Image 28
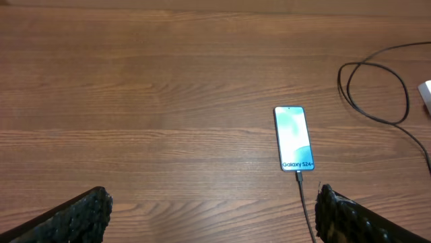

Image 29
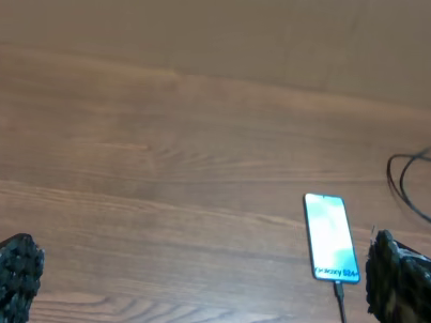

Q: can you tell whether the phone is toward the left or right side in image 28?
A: Right.
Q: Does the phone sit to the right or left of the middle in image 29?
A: Right.
